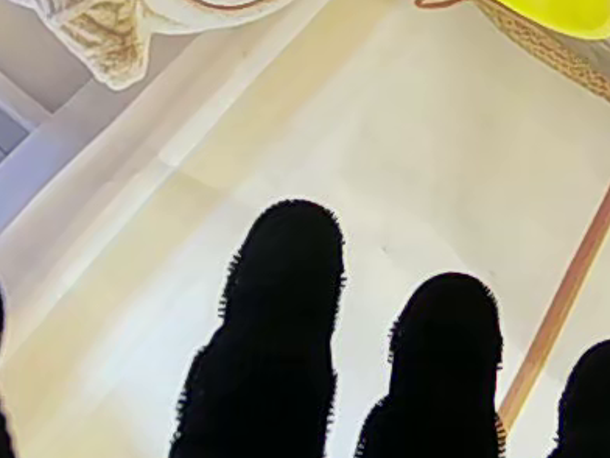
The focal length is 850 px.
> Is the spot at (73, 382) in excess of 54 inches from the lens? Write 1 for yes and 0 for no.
0
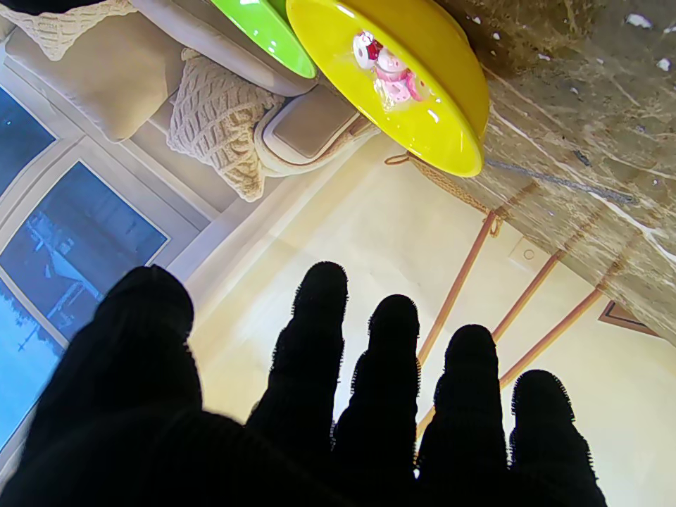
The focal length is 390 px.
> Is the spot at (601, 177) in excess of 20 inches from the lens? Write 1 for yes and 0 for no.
0
